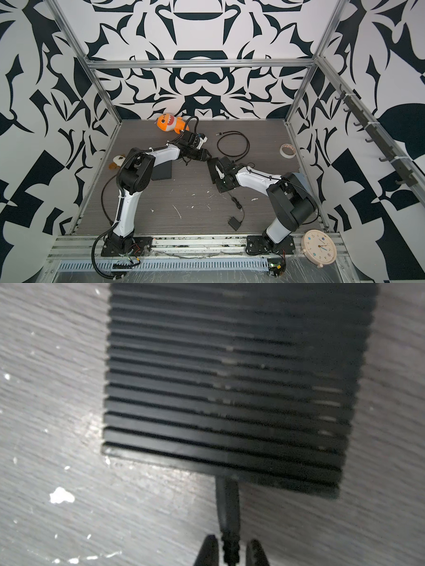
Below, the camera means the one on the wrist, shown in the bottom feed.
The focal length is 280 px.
TCP to the plug located at column 228, row 503 along tool axis (meters): 0.01
distance camera to the switch located at column 240, row 318 (meters): 0.07
finger alignment to the switch located at column 240, row 318 (meters; count left and up as positive): (0.00, 0.07)
